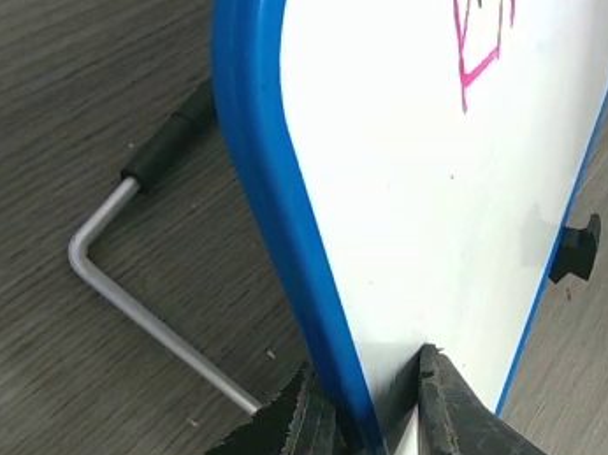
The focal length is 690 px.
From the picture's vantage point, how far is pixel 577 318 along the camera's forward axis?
334mm

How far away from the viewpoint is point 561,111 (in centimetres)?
24.0

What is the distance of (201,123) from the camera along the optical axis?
0.756 feet

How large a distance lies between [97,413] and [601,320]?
26.3 centimetres

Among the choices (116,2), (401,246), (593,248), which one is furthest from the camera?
(593,248)

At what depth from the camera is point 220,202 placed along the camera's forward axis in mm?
230

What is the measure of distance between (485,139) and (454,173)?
0.076 ft

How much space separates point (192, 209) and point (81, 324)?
1.96 inches

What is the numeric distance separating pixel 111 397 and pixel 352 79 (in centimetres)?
13.6

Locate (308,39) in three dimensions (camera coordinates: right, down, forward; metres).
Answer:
(0.001, -0.021, 0.081)

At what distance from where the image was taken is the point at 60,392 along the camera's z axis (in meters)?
0.188

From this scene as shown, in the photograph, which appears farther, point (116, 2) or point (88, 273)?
point (116, 2)

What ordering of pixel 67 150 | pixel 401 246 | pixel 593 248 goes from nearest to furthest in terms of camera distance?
pixel 401 246 < pixel 67 150 < pixel 593 248

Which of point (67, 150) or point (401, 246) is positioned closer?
point (401, 246)

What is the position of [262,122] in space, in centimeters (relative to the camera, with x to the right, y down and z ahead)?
(-0.4, -1.1, 7.6)

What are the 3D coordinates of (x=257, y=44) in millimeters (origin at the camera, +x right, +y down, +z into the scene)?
(-5, -19, 74)

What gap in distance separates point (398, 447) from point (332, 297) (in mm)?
60

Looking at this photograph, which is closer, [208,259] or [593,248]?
[208,259]

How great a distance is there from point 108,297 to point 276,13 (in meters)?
0.143

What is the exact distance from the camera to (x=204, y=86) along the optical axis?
233 mm

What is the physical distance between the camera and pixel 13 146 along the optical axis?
19.7cm

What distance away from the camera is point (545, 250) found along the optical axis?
27.6 cm

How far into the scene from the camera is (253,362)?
0.732 feet
